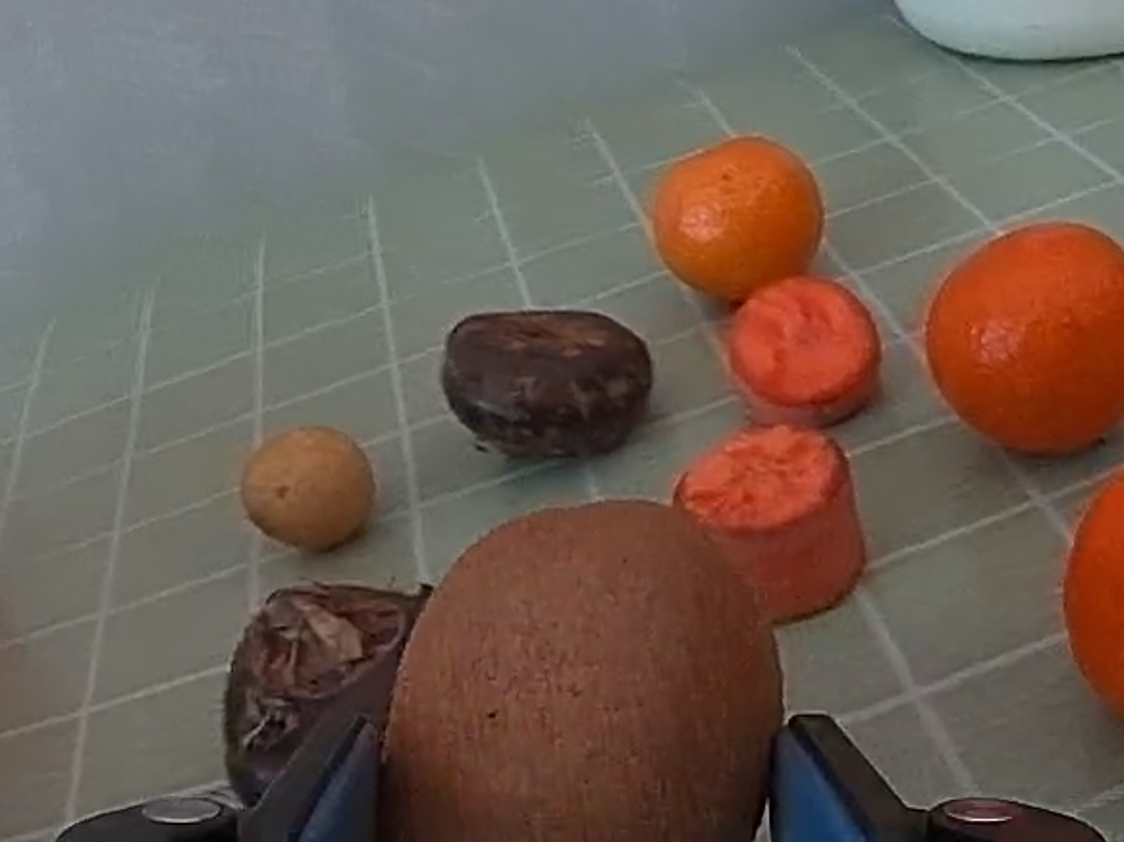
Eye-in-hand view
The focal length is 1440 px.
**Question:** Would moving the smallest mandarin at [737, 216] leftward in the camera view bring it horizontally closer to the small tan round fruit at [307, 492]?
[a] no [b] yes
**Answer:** b

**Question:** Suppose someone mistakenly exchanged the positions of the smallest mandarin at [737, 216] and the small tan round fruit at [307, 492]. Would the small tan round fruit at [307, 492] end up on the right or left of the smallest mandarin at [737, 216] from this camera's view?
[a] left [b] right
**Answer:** b

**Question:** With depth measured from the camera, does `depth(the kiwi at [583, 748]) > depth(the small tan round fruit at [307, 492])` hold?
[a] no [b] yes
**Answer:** a

